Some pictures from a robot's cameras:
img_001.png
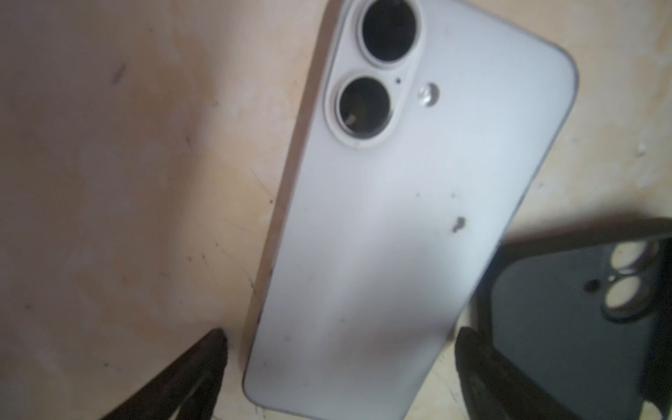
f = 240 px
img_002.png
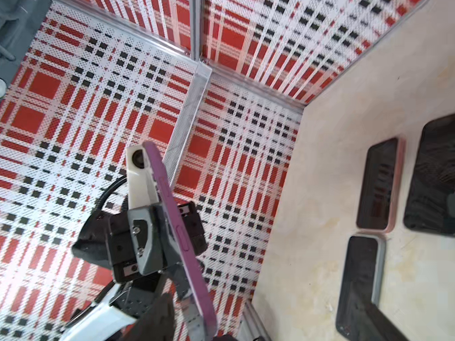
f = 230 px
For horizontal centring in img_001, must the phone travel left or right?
left

